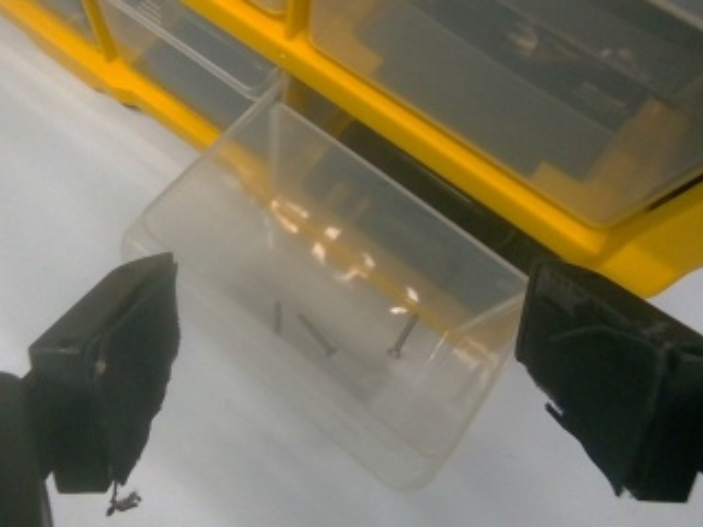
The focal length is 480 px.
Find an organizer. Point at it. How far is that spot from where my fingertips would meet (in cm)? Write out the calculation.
Where the fingertips would meet: pixel (338, 290), depth ≈ 11.2 cm
Organizer: pixel (343, 290), depth ≈ 25.9 cm
Forward = object depth − fingertip depth = 25.9 − 11.2 = 14.7 cm
Right of the fingertips ≈ 1.5 cm
Down from the fingertips ≈ 0.9 cm
Straight-line distance = √(forward² + right² + down²) = √(14.7² + 1.5² + 0.9²) = 14.8 cm
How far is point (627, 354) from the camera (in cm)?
7.0
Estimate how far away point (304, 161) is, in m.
0.196
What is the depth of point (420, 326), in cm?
25.7
